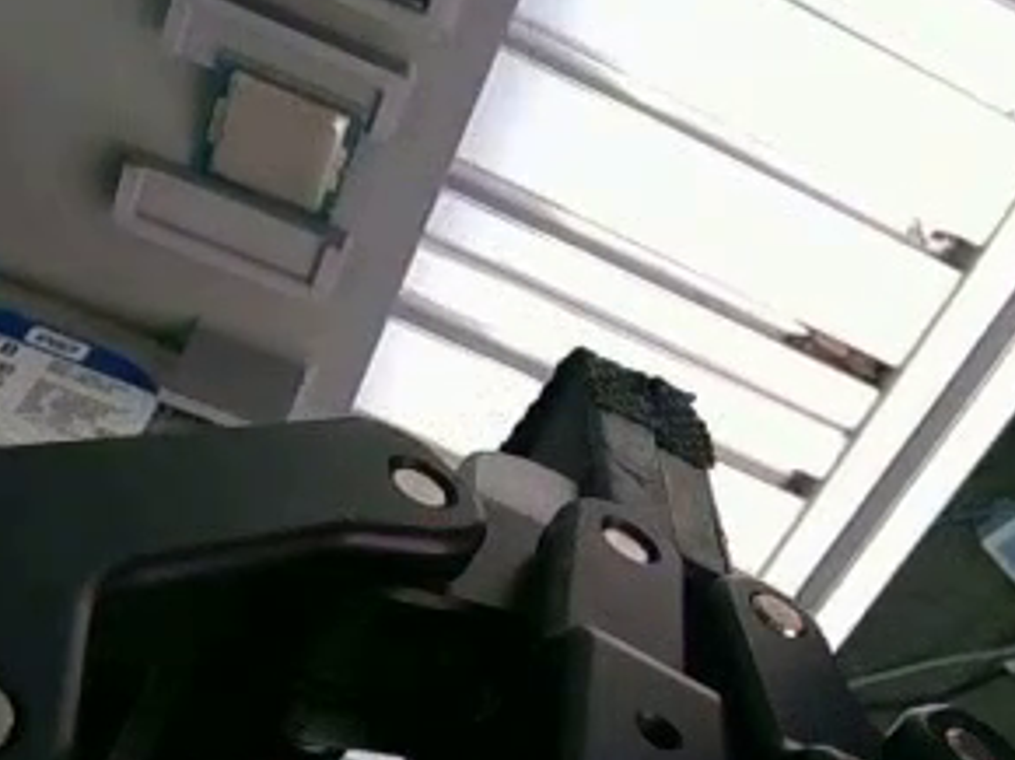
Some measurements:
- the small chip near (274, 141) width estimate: 0.035 meters.
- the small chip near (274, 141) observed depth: 0.343 meters.
